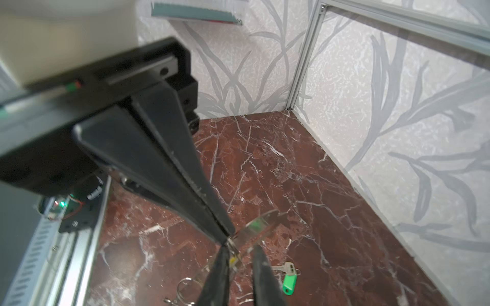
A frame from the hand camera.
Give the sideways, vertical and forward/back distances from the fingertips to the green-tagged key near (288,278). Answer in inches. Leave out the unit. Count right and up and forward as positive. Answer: (+4.3, -11.8, +6.1)
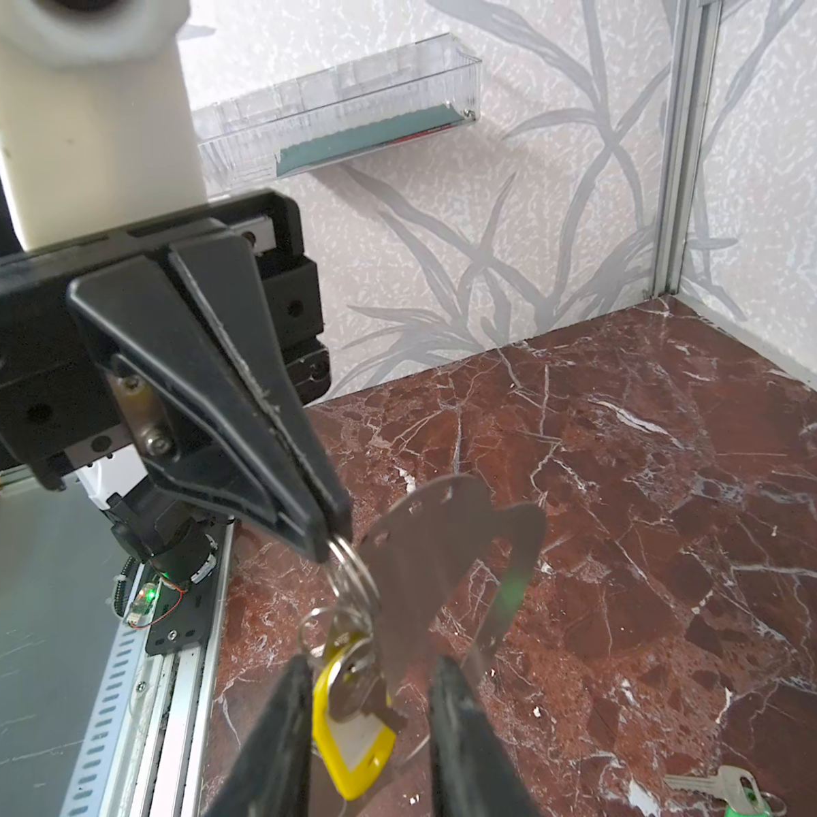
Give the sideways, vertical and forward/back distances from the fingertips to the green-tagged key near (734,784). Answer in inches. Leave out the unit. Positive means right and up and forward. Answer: (+9.8, -10.1, +4.1)
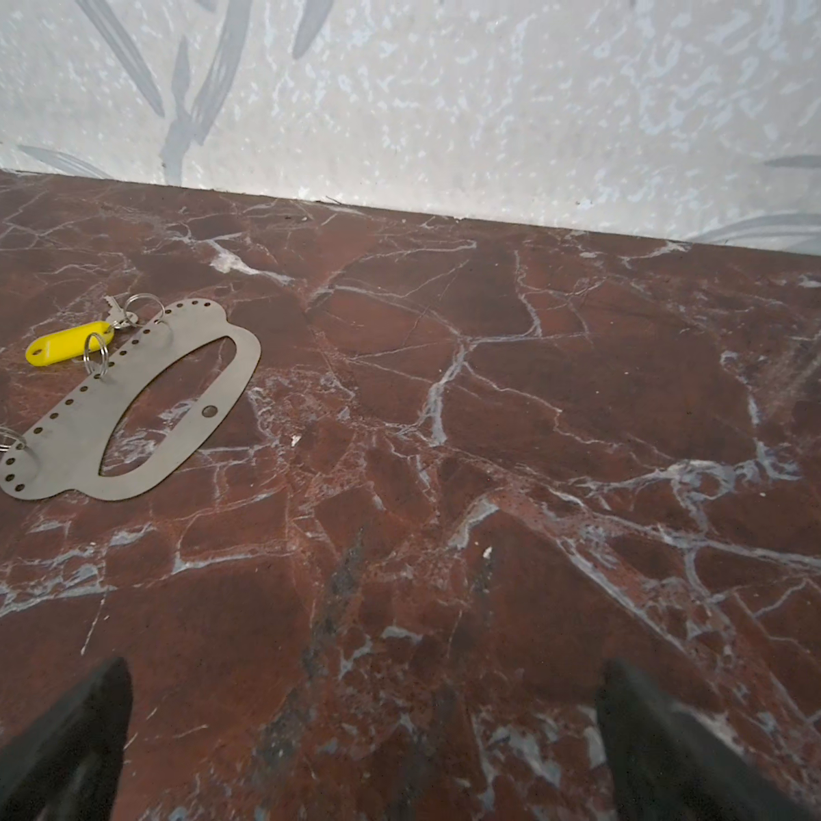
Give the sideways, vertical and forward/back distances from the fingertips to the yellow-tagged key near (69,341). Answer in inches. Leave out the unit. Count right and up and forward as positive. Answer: (-6.4, +0.1, +7.7)
